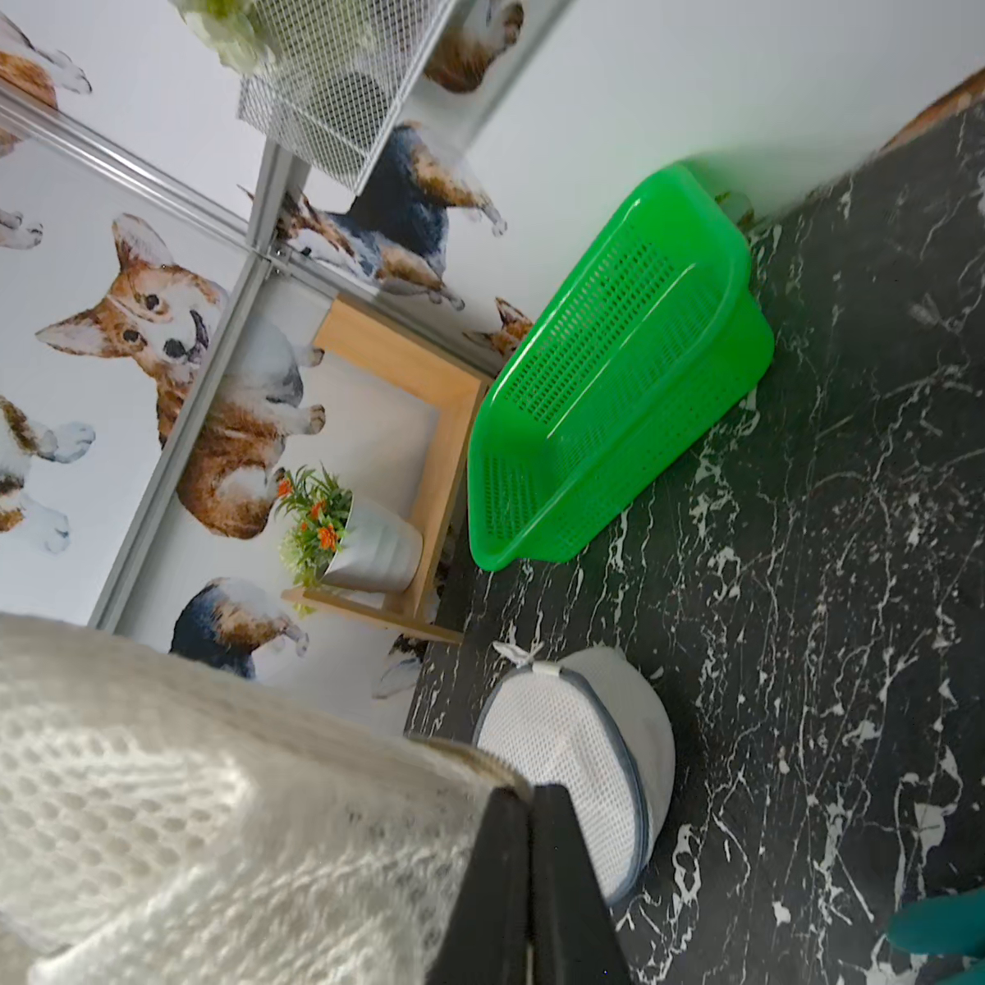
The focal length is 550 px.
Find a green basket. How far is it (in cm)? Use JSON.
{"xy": [645, 350], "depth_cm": 62.4}
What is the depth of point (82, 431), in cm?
71.2
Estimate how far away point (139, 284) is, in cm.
76.1
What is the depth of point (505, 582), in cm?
72.0
